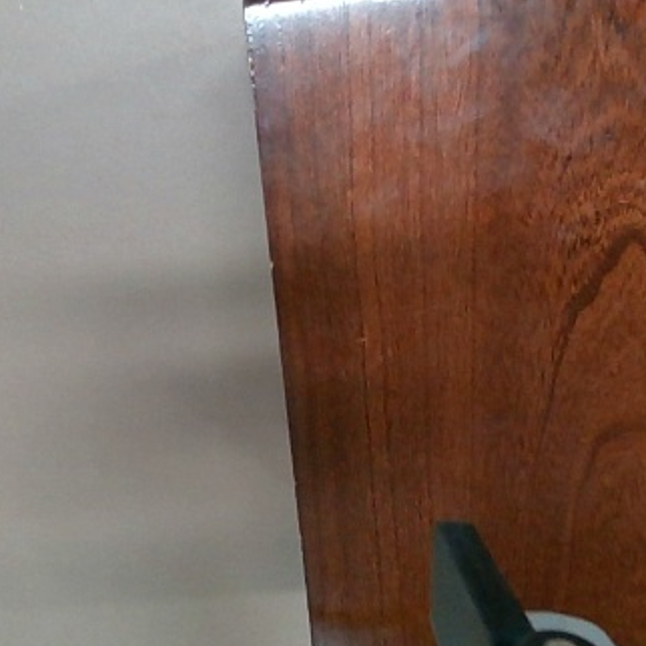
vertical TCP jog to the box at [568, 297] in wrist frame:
2.3 cm up
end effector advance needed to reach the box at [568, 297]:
18.0 cm
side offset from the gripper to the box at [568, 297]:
14.9 cm right
